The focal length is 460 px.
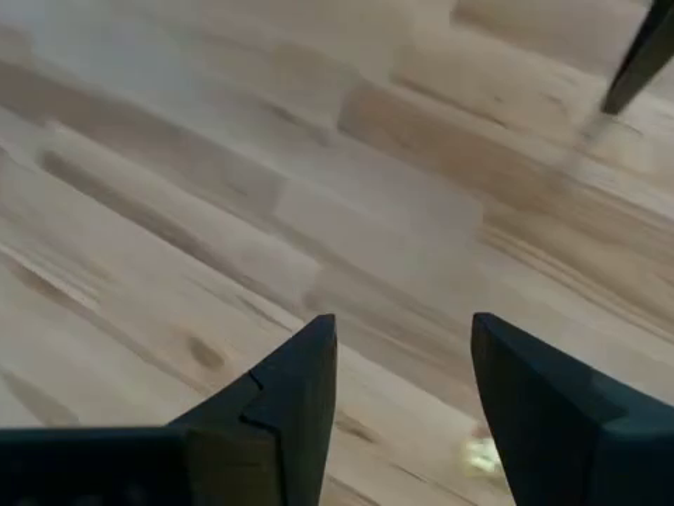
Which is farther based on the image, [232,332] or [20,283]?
[20,283]

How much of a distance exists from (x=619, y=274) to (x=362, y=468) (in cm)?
21.2

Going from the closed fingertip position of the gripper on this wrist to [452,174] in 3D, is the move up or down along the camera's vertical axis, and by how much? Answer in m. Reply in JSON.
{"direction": "up", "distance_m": 0.069}

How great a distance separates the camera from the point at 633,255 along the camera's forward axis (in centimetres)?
25.6

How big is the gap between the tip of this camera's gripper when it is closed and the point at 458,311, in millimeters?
194

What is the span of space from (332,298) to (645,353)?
0.651 ft

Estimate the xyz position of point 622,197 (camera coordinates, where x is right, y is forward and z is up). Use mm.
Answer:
(169, 257, 33)

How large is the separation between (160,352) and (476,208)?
271 mm

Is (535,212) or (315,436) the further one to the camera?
(535,212)

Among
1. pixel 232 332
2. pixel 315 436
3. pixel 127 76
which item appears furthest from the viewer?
pixel 127 76

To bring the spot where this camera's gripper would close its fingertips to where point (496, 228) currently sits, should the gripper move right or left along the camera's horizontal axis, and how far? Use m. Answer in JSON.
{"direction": "right", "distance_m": 0.083}

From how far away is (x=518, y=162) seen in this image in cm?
27.6

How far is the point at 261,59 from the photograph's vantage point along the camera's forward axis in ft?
1.092

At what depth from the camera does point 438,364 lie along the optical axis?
0.975 feet

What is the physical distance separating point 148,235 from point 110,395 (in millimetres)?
142

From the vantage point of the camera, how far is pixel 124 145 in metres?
0.382

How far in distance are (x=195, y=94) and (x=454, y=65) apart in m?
0.195

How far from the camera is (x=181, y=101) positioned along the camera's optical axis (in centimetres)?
36.0

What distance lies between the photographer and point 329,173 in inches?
12.55

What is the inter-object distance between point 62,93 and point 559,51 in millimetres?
393

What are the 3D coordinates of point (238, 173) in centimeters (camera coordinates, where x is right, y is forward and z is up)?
(-7.3, 34.4, 5.9)

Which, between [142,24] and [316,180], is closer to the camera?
[316,180]

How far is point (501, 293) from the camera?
0.282m

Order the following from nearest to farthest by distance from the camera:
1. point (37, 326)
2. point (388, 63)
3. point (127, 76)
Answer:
point (388, 63) → point (127, 76) → point (37, 326)

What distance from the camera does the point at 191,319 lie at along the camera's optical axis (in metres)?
0.364

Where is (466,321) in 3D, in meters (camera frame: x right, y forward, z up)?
(0.085, 0.290, -0.044)

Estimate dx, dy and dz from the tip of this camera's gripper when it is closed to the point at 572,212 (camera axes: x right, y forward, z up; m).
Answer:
(0.125, 0.158, 0.043)
